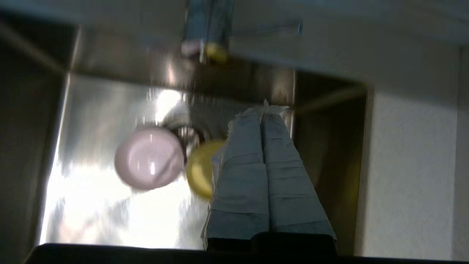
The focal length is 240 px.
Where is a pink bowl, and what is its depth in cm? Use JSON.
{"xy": [148, 160], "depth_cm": 46.0}
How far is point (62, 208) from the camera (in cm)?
43.2
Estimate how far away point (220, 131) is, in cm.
49.3
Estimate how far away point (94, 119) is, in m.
0.451
